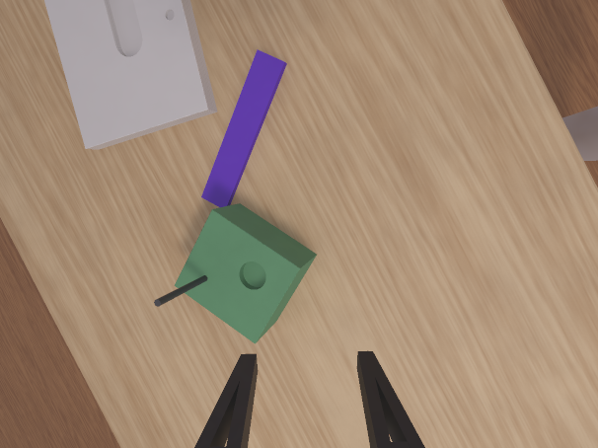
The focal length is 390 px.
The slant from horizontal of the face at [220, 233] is 0 deg.
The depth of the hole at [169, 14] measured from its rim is 0.3 centimeters.
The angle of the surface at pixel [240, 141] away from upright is 90 deg.
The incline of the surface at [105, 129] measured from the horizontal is 0 deg.
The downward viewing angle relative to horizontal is 70 deg.
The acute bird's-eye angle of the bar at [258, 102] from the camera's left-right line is 65 deg.
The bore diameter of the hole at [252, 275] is 2.6 centimeters.
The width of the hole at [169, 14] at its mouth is 1.0 centimeters.
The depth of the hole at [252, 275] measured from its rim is 0.8 centimeters.
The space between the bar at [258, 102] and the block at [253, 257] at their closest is 0.8 centimeters.
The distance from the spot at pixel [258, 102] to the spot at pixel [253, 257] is 15.0 centimeters.
